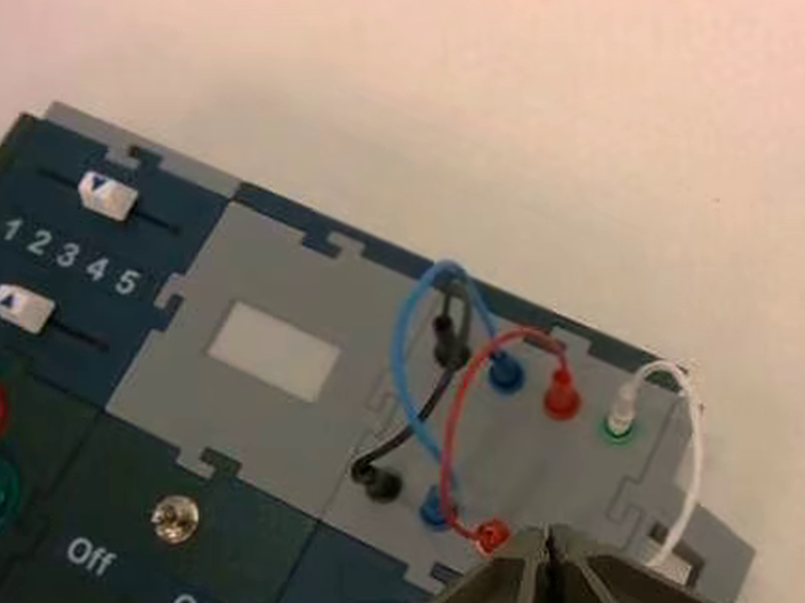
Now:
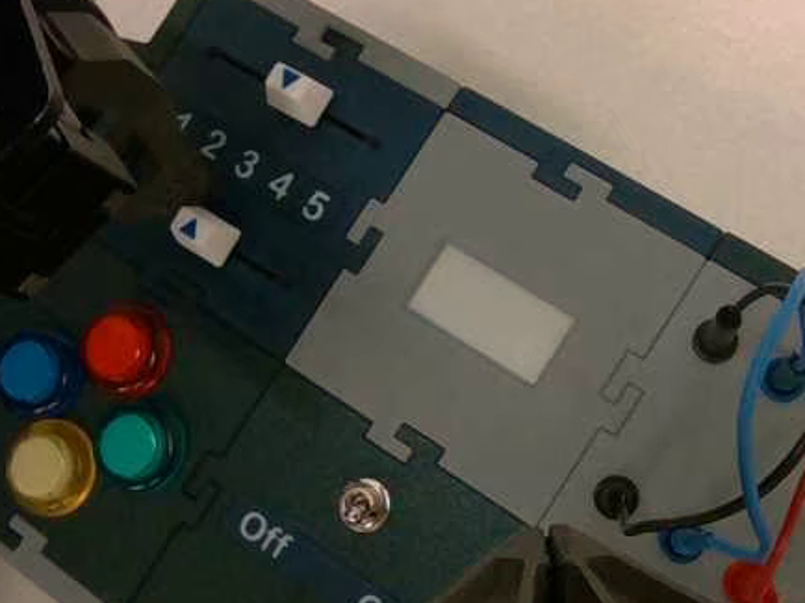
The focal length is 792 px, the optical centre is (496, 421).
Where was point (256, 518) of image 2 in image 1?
[82, 543]
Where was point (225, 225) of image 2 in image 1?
[39, 297]
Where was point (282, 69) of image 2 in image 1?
[92, 176]
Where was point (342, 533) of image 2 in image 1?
[158, 546]
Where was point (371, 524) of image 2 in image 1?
[182, 535]
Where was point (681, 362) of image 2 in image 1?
[427, 371]
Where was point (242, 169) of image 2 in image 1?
[64, 259]
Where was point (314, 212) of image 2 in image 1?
[126, 287]
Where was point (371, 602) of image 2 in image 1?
[185, 600]
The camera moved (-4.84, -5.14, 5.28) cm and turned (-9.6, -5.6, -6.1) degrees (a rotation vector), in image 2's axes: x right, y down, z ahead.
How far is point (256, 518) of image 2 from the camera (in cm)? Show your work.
Match in image 1: (82, 543)
Lens distortion: small
With the camera's turn undone = (82, 543) rotated by (9.6, 5.6, 6.1) degrees = (175, 369)
Shift in y = 369 - 518 = -149 px
Pixels from centre = 369 - 421 = -52 px
Depth = (focal length * move down - pixels from centre * move ahead) / shift = (792 * (-5.14) - (-52) * 5.28) / (-149) = (-4070.88 - (-274.56)) / (-149) = -3796.32 / (-149) = 25.5 cm
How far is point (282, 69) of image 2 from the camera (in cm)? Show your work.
Match in image 1: (92, 176)
Lens distortion: small
With the camera's turn undone = (92, 176) rotated by (9.6, 5.6, 6.1) degrees = (196, -4)
Shift in x = 196 - 282 = -86 px
Pixels from centre = 196 - 496 = -300 px
Depth = (focal length * move right - pixels from centre * move ahead) / shift = (792 * (-4.84) - (-300) * 5.28) / (-86) = (-3833.28 - (-1584)) / (-86) = -2249.28 / (-86) = 26.2 cm
